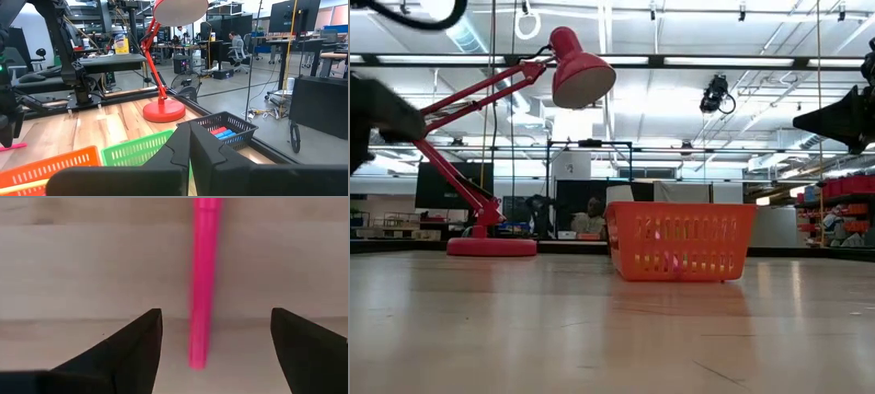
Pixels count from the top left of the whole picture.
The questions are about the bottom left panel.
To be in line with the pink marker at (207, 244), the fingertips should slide 0.5 cm left.
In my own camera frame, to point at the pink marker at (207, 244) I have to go up.
